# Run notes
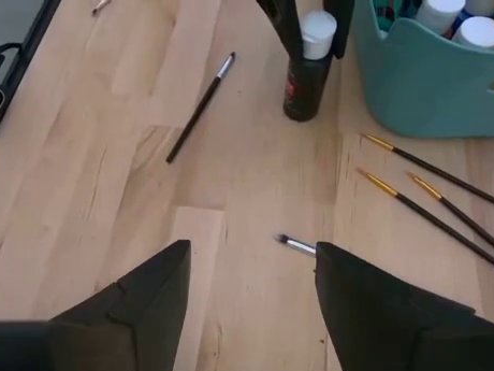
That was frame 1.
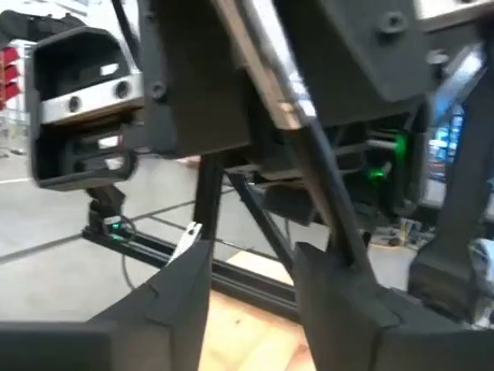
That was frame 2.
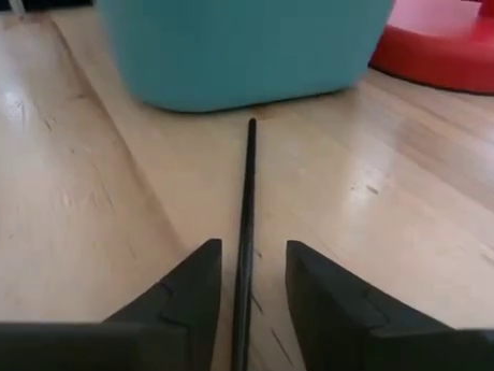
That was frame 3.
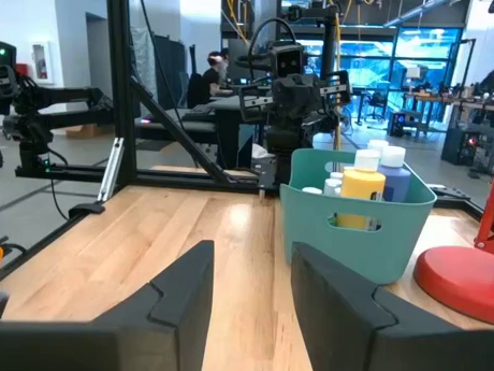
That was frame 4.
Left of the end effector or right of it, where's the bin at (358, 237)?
Right!

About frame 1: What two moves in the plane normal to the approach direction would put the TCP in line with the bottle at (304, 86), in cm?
Slide 5.2 centimeters to the right and 4.0 centimeters up.

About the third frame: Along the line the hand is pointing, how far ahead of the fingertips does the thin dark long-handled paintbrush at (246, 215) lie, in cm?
3.3 centimeters or so.

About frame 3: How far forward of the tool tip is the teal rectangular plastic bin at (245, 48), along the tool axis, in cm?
I'd say 10.4 centimeters.

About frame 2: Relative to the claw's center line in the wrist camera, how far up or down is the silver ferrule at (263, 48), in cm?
Approximately 5.8 centimeters up.

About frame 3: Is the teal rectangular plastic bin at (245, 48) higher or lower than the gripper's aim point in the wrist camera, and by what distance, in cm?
6.4 centimeters up in the wrist view.

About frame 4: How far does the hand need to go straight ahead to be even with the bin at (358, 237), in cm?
About 26.8 centimeters.

